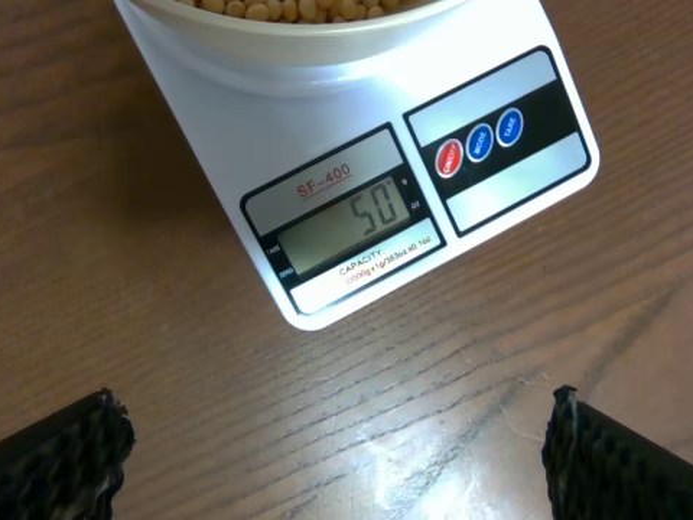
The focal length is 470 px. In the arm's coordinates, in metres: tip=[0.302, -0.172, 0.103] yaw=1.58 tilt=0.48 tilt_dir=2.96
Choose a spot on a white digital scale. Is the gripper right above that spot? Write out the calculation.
White digital scale: pixel (381, 158)
Spot straight below the gripper: (313, 342)
Gap right in the picture: about 0.026 m
Gap up in the picture: about 0.076 m
Picture right, in the arm's axes = (cos(yaw), sin(yaw)) = (cos(1.58), sin(1.58)) = (-0.009, 1.000)
Picture up, in the arm's axes = (-sin(yaw), cos(yaw)) = (-1.000, -0.009)
Move = gap right * picture right + gap up * picture up = 0.026 * (-0.009, 1.000) + 0.076 * (-1.000, -0.009) = (-0.076, 0.025) m
Target = tip + move = (0.302, -0.172) + (-0.076, 0.025) = (0.226, -0.147) m
Length of the move = sqrt((-0.076)^2 + 0.025^2) = 0.080 m
Lined up (within 0.02 m)? 0.080 >= 0.02, so no
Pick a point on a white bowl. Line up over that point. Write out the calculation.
White bowl: pixel (259, 42)
Spot straight below the gripper: (313, 342)
Gap right in the picture: about -0.017 m
Gap up in the picture: about 0.082 m
Picture right, in the arm's axes = (cos(yaw), sin(yaw)) = (cos(1.58), sin(1.58)) = (-0.009, 1.000)
Picture up, in the arm's axes = (-sin(yaw), cos(yaw)) = (-1.000, -0.009)
Move = gap right * picture right + gap up * picture up = -0.017 * (-0.009, 1.000) + 0.082 * (-1.000, -0.009) = (-0.082, -0.018) m
Target = tip + move = (0.302, -0.172) + (-0.082, -0.018) = (0.220, -0.190) m
Length of the move = sqrt((-0.082)^2 + (-0.018)^2) = 0.084 m
Already lined up (within 0.02 m)? 0.084 >= 0.02, so no
